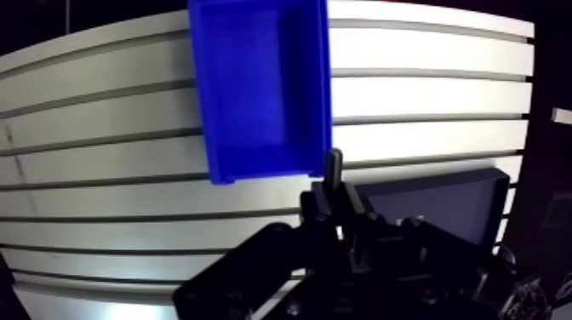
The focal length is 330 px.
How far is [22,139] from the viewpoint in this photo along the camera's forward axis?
12.51 inches

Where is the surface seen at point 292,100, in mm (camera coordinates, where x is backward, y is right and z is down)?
(-316, 18, -62)

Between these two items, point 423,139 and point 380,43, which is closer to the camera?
point 380,43

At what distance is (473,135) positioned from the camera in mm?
341

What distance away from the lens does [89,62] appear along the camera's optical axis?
294 millimetres

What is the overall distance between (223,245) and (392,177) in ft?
0.699

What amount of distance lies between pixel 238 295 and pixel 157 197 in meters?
0.283

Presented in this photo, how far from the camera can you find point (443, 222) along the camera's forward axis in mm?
374

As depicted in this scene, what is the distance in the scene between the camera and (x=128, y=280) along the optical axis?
401 mm

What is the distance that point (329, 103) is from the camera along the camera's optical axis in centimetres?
24.9

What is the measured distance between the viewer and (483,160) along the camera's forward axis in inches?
13.94

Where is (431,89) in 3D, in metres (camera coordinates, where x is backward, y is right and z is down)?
(-0.319, 0.171, -0.080)

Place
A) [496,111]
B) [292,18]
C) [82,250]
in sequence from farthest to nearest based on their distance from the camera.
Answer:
[82,250]
[496,111]
[292,18]

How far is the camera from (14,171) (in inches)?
13.11

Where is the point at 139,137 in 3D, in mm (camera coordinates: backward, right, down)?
(-334, -146, -28)

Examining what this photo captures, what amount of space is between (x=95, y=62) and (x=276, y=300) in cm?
35.5

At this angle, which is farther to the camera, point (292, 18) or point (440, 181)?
point (440, 181)

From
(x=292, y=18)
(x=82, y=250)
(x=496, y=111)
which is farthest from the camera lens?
(x=82, y=250)

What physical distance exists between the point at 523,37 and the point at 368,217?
0.369 meters

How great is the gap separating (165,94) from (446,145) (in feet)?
1.037

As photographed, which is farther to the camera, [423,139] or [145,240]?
[145,240]

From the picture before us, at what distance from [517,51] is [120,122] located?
18.64 inches

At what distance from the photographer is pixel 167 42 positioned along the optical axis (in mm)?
294
